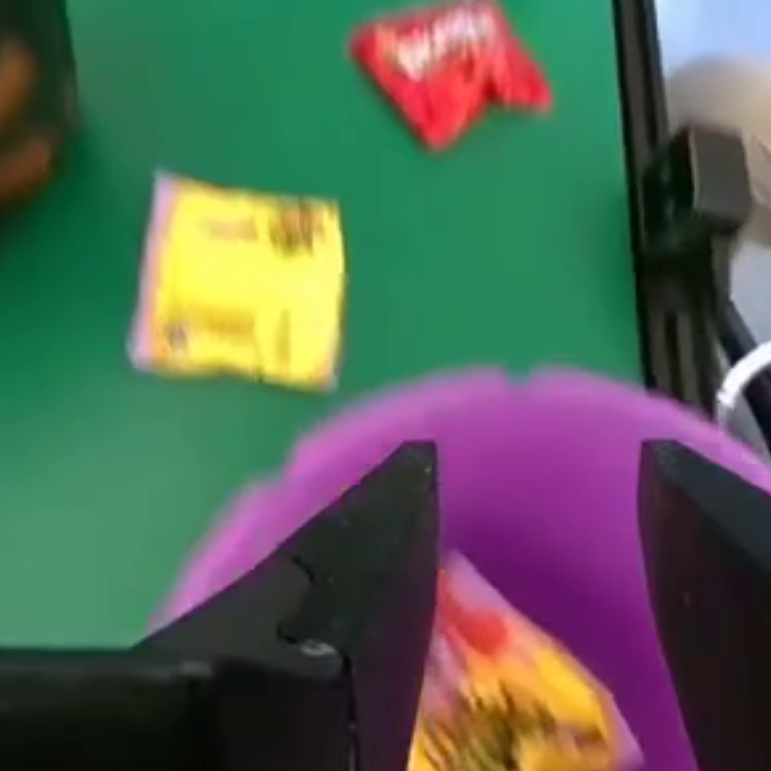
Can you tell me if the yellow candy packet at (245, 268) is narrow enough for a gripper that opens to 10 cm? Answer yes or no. Yes
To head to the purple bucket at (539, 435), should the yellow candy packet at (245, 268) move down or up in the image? down
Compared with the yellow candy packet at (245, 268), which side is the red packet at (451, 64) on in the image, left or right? right
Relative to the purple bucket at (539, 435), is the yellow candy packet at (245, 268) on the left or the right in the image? left
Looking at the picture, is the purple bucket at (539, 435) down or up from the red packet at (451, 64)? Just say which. down
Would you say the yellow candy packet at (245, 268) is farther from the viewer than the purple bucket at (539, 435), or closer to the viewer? farther
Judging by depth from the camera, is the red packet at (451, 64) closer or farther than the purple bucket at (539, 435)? farther
